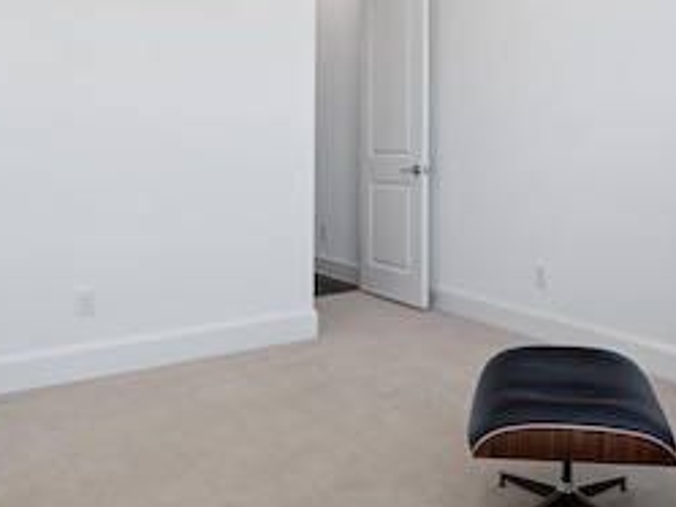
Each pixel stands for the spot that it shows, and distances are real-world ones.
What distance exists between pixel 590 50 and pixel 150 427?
270 cm

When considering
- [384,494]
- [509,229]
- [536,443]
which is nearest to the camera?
[536,443]

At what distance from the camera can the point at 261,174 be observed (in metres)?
4.15

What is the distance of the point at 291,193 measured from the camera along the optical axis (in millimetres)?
4240

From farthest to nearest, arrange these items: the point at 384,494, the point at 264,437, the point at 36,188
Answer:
the point at 36,188, the point at 264,437, the point at 384,494

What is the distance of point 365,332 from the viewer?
449cm

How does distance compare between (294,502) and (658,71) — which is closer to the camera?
(294,502)

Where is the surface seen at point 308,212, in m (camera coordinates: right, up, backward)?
(-0.13, 0.25, -4.30)

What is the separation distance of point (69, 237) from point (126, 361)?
663 mm

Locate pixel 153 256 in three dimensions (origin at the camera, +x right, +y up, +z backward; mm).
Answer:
(-868, 21, -3958)

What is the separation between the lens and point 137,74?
3.77m

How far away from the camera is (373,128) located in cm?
536

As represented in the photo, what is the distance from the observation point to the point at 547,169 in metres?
4.01

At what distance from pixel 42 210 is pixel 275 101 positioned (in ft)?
4.06

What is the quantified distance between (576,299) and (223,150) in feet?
6.76

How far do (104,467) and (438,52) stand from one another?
3174 millimetres

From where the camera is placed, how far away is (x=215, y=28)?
391 centimetres

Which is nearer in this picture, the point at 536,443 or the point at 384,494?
the point at 536,443

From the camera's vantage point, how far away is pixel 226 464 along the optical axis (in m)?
2.82

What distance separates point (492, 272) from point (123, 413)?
2.19 metres

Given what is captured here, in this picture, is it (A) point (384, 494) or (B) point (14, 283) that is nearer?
(A) point (384, 494)

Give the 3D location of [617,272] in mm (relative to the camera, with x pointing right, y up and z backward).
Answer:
(1452, -99, -3636)

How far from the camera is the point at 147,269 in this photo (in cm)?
395
